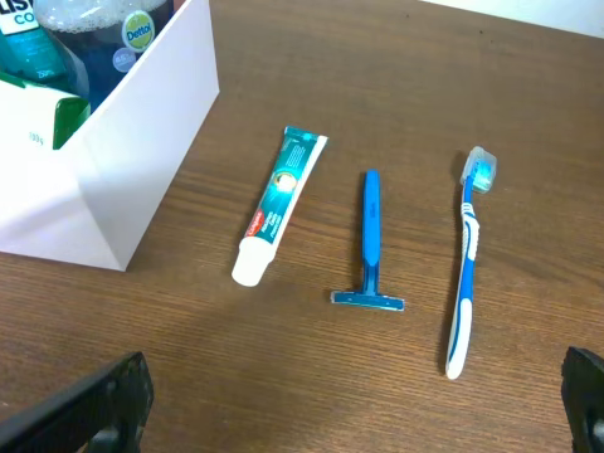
If you swept your eyes down from the top edge of the picture, which of the long blue handle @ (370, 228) or the teal bottle @ (20, 45) would you come to first?
the teal bottle
If I put my fingers on the right side of the teal bottle @ (20, 45), from the camera's view, are they between the teal bottle @ (20, 45) and the long blue handle?
yes
Suppose a caption reads 'the long blue handle appears on the right side of the teal bottle @ (20, 45)'. Is the caption correct?
yes
